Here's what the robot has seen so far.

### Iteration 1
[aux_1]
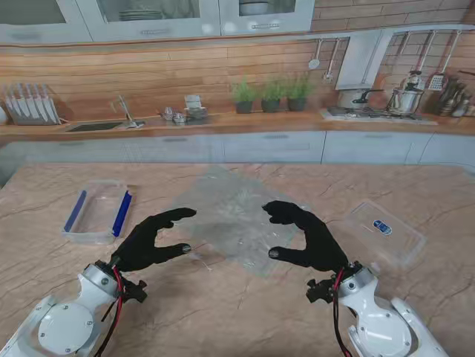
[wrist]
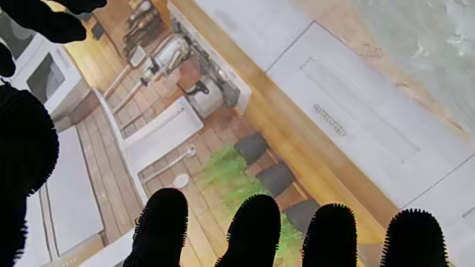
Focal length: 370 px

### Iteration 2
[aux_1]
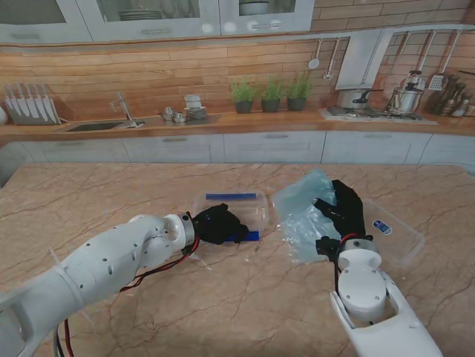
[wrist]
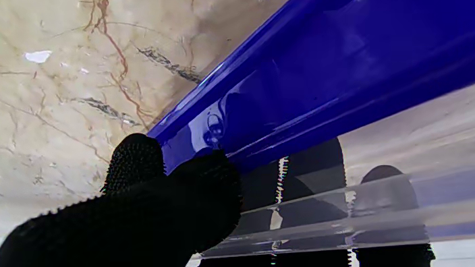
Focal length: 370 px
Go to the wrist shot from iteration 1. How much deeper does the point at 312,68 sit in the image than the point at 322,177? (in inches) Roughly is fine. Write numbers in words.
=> four inches
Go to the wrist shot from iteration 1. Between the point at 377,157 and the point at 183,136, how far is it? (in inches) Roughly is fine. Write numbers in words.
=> fourteen inches
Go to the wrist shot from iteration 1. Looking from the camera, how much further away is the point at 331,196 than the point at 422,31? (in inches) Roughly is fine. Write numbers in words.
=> seven inches
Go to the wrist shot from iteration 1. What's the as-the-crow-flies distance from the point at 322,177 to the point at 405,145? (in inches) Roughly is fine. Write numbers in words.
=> five inches
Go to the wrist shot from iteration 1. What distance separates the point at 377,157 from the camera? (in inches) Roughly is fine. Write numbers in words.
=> twenty-two inches
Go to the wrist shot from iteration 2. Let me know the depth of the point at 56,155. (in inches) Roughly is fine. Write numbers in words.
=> ten inches
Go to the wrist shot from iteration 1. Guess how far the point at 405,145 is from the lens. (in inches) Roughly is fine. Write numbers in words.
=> twenty-two inches
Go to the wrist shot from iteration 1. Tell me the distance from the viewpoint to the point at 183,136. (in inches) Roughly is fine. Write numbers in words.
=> twenty-nine inches
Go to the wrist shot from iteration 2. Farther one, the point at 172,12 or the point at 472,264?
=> the point at 472,264
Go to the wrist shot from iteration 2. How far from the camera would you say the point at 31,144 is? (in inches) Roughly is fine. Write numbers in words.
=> nine inches
